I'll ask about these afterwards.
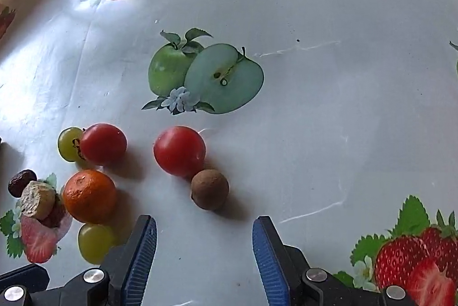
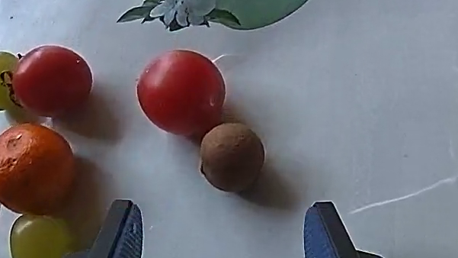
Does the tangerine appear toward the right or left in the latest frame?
left
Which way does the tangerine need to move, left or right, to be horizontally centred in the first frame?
right
